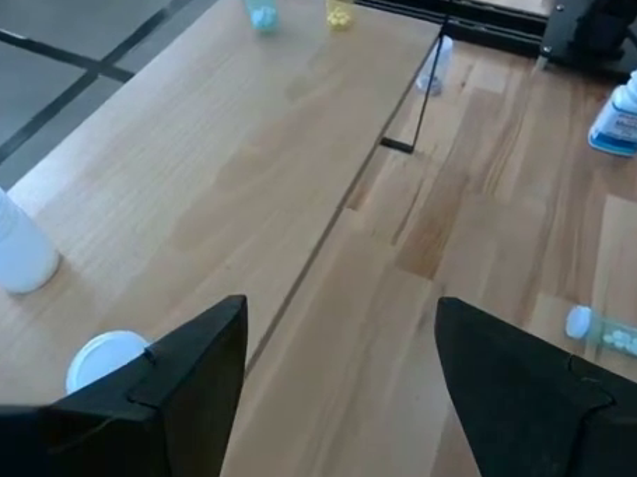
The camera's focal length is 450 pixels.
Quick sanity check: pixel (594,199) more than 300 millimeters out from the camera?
yes

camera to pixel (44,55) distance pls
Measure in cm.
Maybe 200.4 centimeters.

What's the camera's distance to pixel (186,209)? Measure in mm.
I'd estimate 275 millimeters.

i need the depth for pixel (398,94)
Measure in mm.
Maybe 333 millimeters.

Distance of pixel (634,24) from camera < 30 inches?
yes

